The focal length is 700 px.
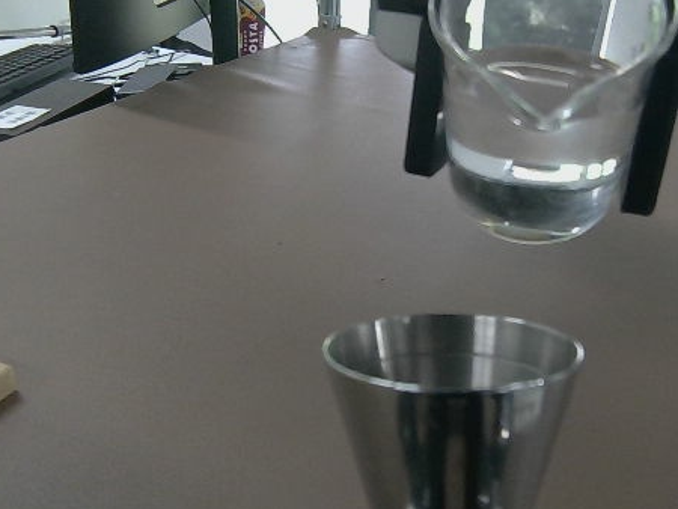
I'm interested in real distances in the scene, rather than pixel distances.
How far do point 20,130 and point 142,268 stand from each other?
428 mm

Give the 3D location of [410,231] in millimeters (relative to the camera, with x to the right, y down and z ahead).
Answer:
(63, -20, 611)

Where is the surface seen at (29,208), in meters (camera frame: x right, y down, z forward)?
(-0.260, -0.039, 0.613)

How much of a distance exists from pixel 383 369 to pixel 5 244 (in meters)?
0.490

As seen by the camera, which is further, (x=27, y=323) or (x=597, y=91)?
(x=27, y=323)

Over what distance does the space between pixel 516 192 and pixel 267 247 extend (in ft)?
1.430

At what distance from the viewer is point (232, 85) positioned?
37.87 inches

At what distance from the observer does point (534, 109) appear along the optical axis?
0.138 metres

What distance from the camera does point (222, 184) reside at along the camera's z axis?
677mm

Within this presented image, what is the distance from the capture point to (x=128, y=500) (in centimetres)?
34.8

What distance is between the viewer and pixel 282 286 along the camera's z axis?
0.521m

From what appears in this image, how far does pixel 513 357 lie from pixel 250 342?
33.1 centimetres

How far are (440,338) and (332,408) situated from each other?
0.272 metres

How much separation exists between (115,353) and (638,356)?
13.41 inches

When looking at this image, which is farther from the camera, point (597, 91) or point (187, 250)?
point (187, 250)

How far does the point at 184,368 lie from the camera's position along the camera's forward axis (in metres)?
0.436

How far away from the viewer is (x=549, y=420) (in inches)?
4.53

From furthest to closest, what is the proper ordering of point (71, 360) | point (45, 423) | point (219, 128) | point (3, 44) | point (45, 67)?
point (3, 44), point (45, 67), point (219, 128), point (71, 360), point (45, 423)

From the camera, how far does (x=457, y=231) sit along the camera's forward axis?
61.6 centimetres

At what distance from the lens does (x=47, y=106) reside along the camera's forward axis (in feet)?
3.116

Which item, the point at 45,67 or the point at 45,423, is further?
the point at 45,67

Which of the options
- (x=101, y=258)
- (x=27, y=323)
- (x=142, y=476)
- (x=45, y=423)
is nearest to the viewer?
(x=142, y=476)

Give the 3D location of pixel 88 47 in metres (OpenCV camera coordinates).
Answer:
(-0.296, -0.246, 0.849)
